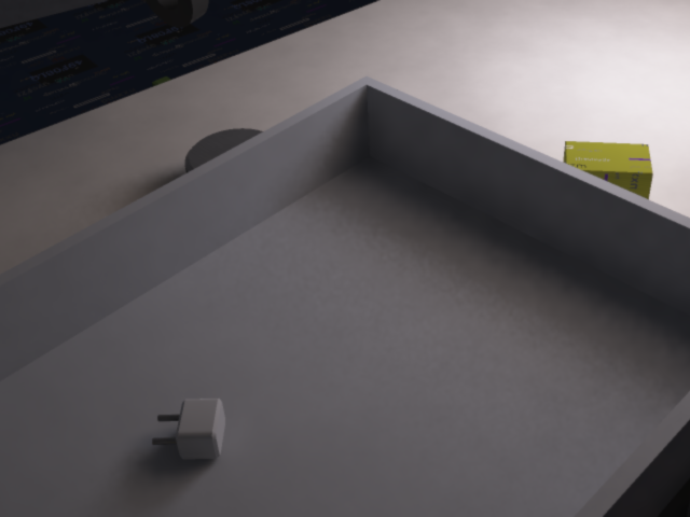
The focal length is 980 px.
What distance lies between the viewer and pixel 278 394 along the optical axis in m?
0.659

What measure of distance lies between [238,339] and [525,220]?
0.244 meters

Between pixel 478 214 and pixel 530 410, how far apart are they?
214 millimetres

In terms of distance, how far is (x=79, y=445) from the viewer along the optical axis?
635 mm

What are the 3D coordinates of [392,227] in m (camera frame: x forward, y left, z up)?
(0.793, -0.039, 0.025)

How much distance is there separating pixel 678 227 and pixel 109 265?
0.399 metres

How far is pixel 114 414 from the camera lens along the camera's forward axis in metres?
0.654

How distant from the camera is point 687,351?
2.188 ft

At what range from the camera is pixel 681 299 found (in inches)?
27.27

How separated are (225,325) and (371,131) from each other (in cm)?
24.0

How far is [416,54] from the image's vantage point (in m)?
1.025

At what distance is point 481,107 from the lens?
93.6 cm

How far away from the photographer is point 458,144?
0.783 metres

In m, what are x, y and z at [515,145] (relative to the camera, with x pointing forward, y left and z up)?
(0.746, -0.130, 0.086)

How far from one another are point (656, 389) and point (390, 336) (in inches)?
7.23

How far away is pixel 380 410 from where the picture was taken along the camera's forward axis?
64.2 centimetres

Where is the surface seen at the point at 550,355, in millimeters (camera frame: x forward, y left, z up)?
(671, -141, -67)
